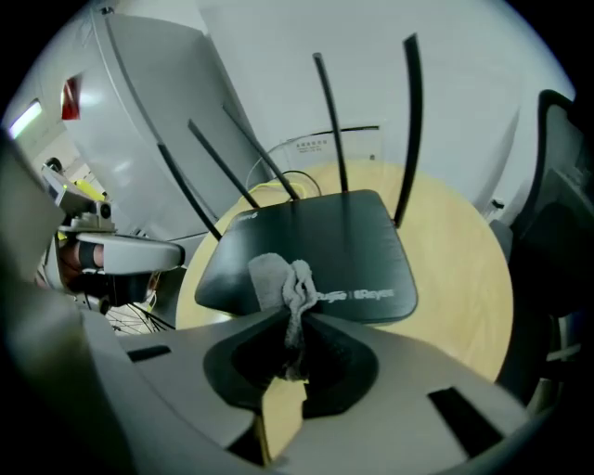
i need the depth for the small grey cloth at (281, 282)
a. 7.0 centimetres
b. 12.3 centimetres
b
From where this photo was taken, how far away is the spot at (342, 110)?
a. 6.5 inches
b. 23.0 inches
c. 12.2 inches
c
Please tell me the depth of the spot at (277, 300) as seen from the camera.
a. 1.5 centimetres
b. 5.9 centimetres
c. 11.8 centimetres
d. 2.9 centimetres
c
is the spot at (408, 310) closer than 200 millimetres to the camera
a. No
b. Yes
b
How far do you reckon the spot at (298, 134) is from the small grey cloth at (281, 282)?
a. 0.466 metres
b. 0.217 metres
a
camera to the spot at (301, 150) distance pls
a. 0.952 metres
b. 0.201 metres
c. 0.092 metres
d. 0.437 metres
d
